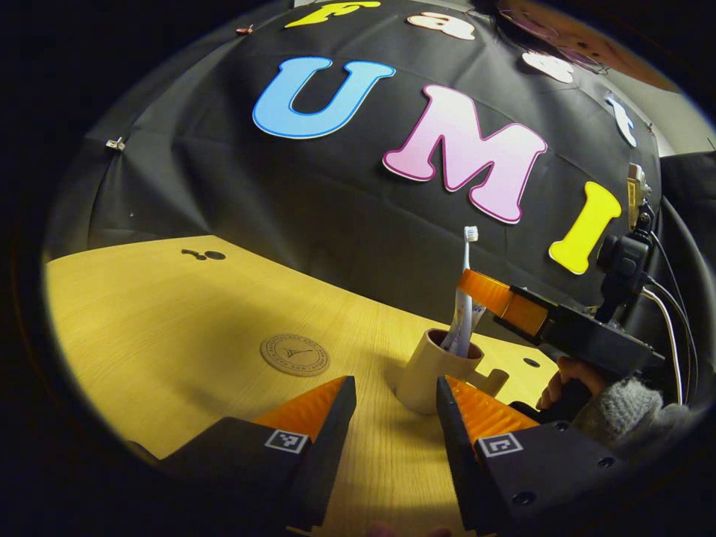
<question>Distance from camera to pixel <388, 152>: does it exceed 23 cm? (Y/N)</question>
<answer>Y.</answer>
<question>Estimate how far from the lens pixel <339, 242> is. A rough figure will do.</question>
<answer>Approximately 58 cm.</answer>
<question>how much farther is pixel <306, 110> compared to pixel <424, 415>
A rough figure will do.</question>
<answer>Approximately 21 cm.</answer>
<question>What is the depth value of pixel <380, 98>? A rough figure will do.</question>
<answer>Approximately 43 cm.</answer>
